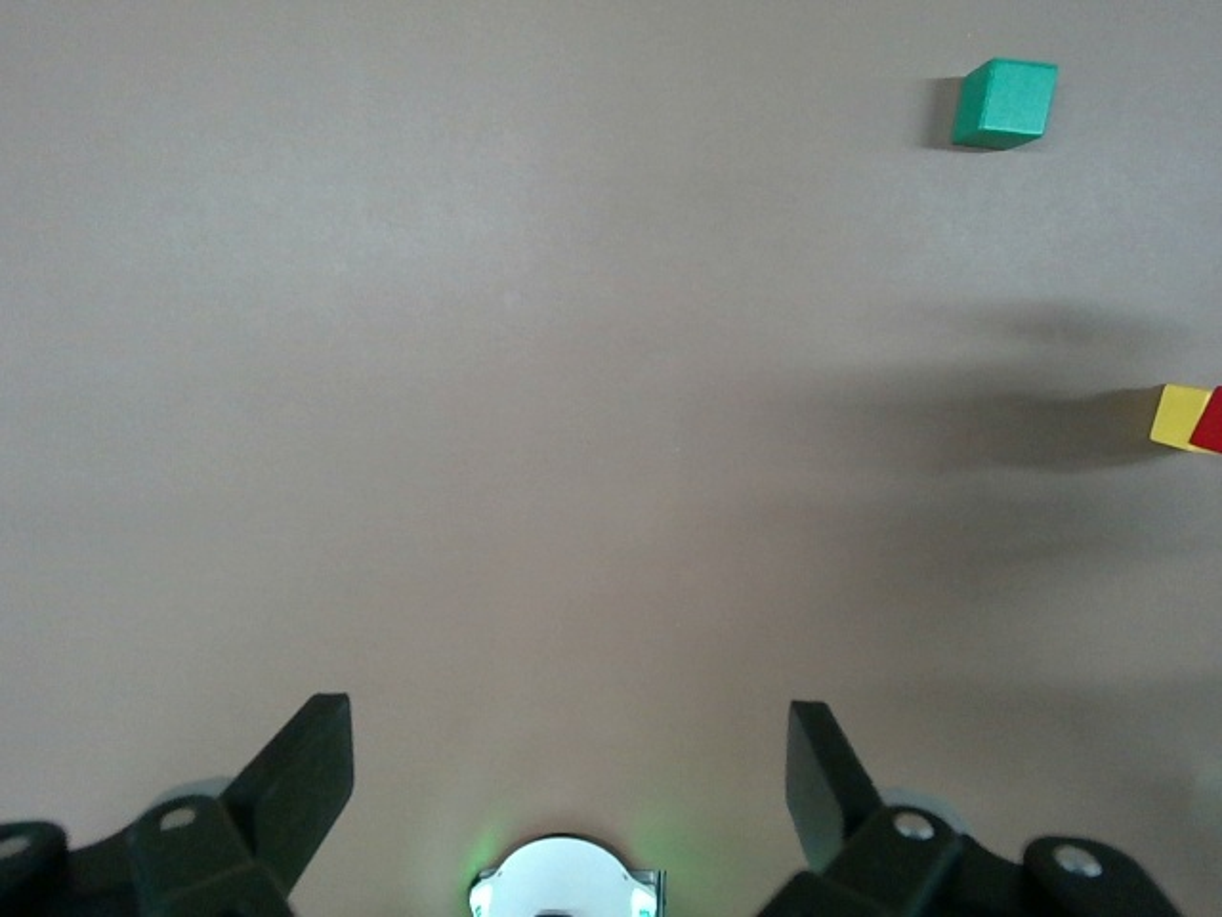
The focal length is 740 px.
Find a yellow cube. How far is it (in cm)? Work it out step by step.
Position in the image: (1180, 405)
Edge pixels: (1178, 447), (1188, 389)
Size in the image = sqrt((1188 - 1178)^2 + (447 - 389)^2) = 59 px
Actual size ≈ 4.9 cm
Distance from the camera = focal length * actual size / size in the image = 740 * 4.9 / 59 = 61.5 cm
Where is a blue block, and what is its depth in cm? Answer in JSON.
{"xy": [1007, 94], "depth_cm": 53.7}
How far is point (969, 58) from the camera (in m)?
0.576
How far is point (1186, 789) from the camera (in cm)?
71.6
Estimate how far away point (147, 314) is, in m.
0.638
